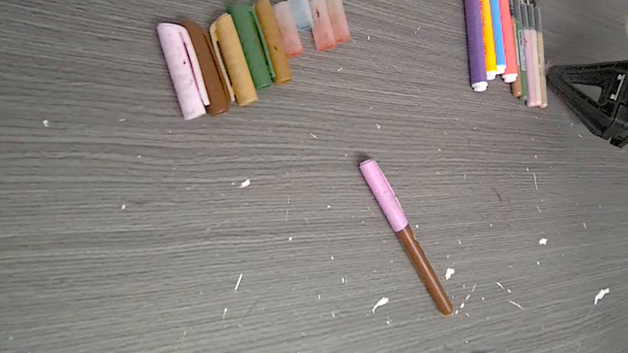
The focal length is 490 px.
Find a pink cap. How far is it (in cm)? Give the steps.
Location: (369, 168)
Edges: (365, 159), (403, 229)
Size in pixels = sqrt((403 - 365)**2 + (229 - 159)**2) = 80 px
Physical size ~ 5.9 cm
Depth = focal length * physical size / size in pixels = 490 * 5.9 / 80 = 36.1 cm
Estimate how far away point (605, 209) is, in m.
0.584
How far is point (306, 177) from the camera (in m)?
0.351
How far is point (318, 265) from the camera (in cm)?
34.4
